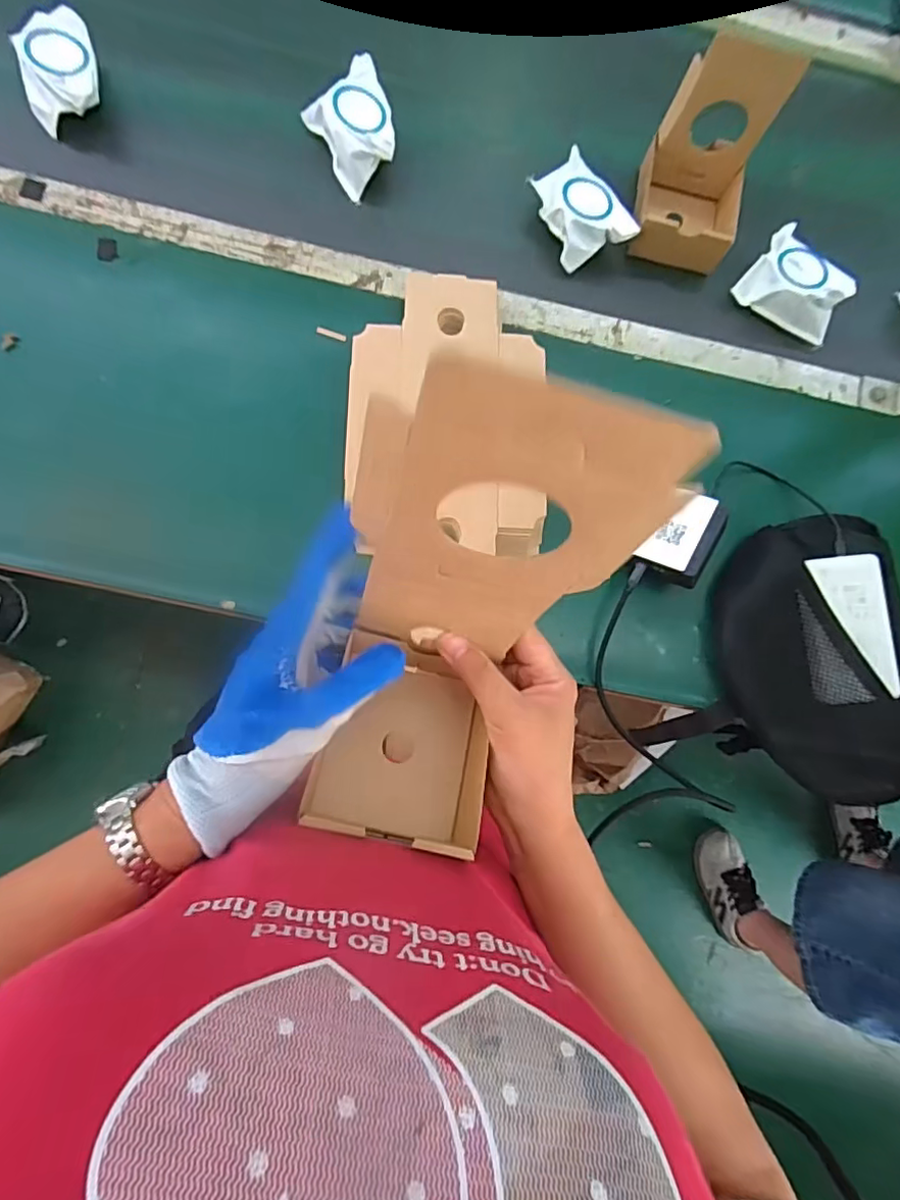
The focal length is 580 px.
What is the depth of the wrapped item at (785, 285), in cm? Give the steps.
Edges: (738, 279), (822, 344)
True size ≈ 11.5 cm
Size in pixels = √((822 - 738)² + (344 - 279)²) = 106 px
Distance = focal length · true size / size in pixels = 580 · 11.5 / 106 = 62.9 cm
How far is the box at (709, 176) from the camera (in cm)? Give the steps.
Edges: (757, 41), (661, 266)
True size ≈ 24.9 cm
Size in pixels = √((757 - 661)² + (266 - 41)²) = 245 px
Distance = focal length · true size / size in pixels = 580 · 24.9 / 245 = 58.9 cm
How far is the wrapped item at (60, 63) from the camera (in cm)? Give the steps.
Edges: (24, 21), (58, 138)
True size ≈ 12.3 cm
Size in pixels = √((58 - 24)² + (138 - 21)²) = 122 px
Distance = focal length · true size / size in pixels = 580 · 12.3 / 122 = 58.5 cm
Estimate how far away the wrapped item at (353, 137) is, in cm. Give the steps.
Edges: (367, 53), (355, 203)
True size ≈ 15.8 cm
Size in pixels = √((367 - 355)² + (203 - 53)²) = 150 px
Distance = focal length · true size / size in pixels = 580 · 15.8 / 150 = 61.1 cm
